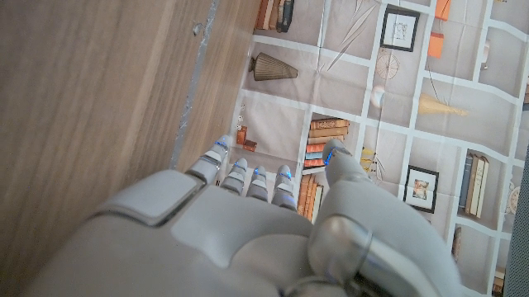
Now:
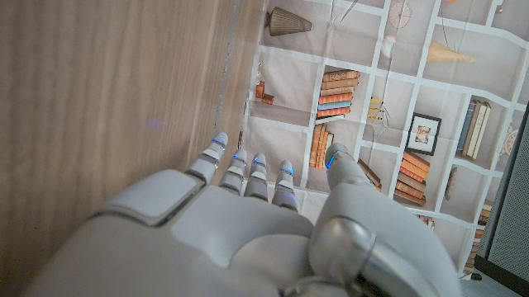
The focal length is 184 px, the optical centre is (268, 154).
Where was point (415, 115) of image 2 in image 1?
[410, 167]
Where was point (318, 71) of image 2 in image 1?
[305, 118]
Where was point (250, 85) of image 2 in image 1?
[231, 130]
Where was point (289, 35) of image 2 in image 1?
[274, 80]
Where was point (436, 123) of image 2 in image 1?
[433, 177]
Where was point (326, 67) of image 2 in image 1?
[314, 114]
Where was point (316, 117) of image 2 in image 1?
[304, 167]
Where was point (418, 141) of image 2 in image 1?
[416, 196]
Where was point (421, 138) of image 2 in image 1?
[419, 193]
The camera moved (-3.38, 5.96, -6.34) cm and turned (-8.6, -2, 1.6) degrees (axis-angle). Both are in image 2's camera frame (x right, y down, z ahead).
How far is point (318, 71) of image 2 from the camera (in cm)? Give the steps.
Same point in image 1: (305, 118)
Lens distortion: small, but non-square pixels can throw off triangulation
Depth ≈ 54.9 cm
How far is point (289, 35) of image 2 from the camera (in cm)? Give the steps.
Same point in image 1: (274, 80)
Lens distortion: small, but non-square pixels can throw off triangulation
Depth ≈ 53.6 cm
